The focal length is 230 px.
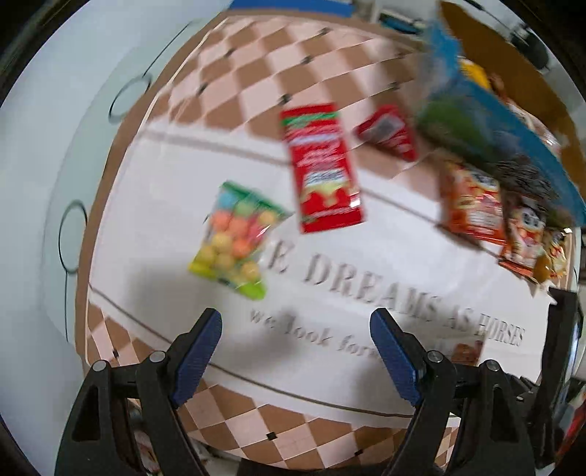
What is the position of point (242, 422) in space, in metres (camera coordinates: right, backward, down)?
(-0.062, -0.214, 0.209)

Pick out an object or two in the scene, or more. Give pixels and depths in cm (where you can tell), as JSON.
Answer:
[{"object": "long red packet", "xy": [322, 168], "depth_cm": 21.6}, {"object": "candy-ball bag", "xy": [234, 234]}, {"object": "cardboard box", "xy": [513, 66]}]

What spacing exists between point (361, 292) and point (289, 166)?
14.2 cm

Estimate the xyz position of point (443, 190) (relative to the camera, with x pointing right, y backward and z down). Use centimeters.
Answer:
(16.4, -20.8, -6.4)

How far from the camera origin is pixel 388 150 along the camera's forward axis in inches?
8.43

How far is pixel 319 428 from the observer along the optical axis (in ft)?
0.684

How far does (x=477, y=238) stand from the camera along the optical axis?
7.44 inches

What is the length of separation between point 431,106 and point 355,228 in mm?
155

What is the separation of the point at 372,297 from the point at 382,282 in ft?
0.058

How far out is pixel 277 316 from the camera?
216mm

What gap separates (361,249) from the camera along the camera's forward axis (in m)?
0.210

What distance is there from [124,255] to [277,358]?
220 millimetres

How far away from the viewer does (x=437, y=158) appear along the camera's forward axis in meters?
0.210

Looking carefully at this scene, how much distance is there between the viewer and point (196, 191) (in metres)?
0.221

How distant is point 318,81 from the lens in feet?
0.716
